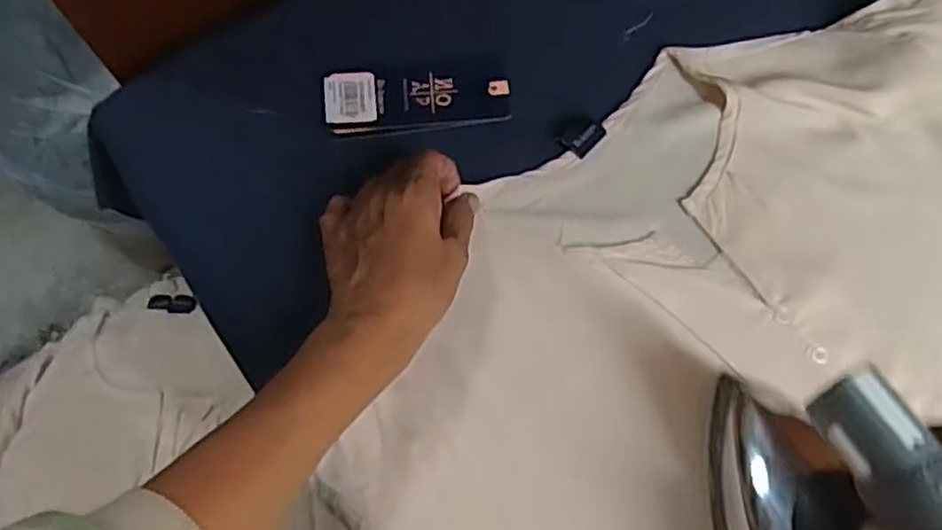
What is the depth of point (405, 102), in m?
0.456
